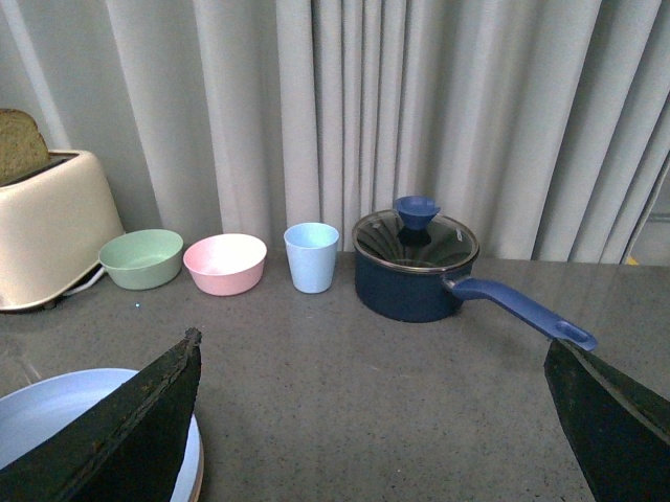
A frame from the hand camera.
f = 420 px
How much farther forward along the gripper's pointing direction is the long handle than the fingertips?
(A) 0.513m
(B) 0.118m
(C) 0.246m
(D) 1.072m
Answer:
C
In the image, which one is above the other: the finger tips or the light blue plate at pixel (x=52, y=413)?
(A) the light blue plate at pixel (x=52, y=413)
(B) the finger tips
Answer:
B
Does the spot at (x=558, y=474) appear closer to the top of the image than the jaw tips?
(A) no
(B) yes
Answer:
A
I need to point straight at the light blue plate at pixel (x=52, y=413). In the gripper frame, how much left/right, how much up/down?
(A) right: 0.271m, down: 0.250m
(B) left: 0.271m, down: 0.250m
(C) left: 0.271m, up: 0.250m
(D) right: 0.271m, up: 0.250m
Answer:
B
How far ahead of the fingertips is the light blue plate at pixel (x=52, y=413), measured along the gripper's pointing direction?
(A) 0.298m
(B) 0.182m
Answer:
B
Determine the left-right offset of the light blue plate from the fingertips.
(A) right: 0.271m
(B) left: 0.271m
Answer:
B
